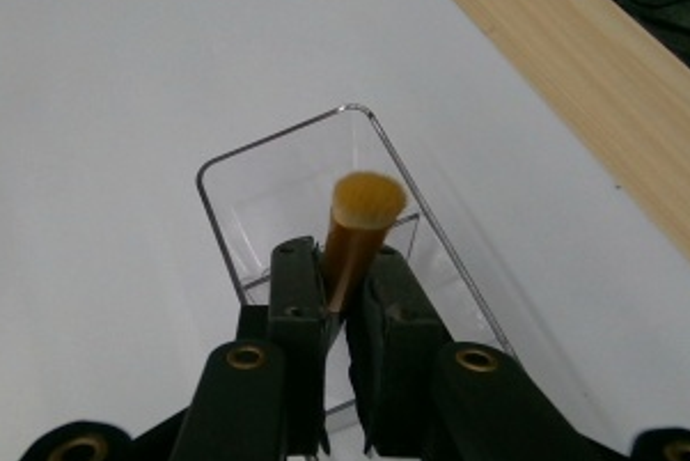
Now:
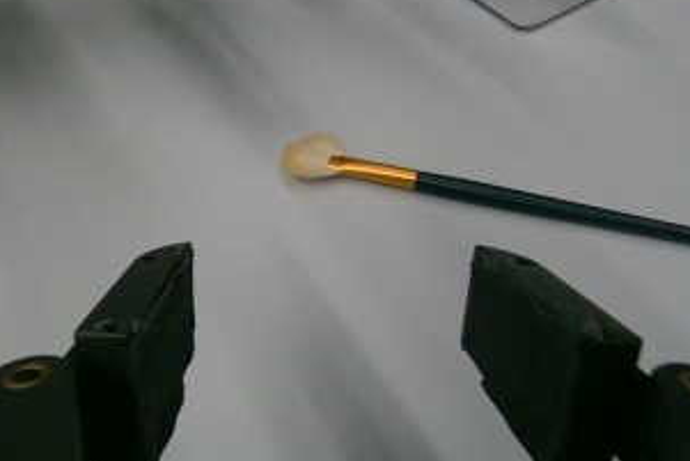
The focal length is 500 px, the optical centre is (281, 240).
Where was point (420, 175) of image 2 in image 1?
out of view
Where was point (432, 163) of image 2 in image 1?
out of view
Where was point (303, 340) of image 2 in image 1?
out of view
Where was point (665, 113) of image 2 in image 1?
out of view
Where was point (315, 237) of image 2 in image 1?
out of view
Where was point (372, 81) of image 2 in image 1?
out of view
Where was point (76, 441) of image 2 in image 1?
on the gripper
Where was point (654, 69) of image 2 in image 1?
out of view
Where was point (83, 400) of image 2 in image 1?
on the gripper
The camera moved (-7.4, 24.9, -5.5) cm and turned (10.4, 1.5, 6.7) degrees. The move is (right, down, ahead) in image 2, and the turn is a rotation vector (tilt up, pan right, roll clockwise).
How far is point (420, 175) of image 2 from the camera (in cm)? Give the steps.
Match in image 1: out of view, so can't triangulate
Estimated depth ≈ 19.1 cm
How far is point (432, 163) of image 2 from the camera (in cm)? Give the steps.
Match in image 1: out of view, so can't triangulate
Estimated depth ≈ 20.1 cm
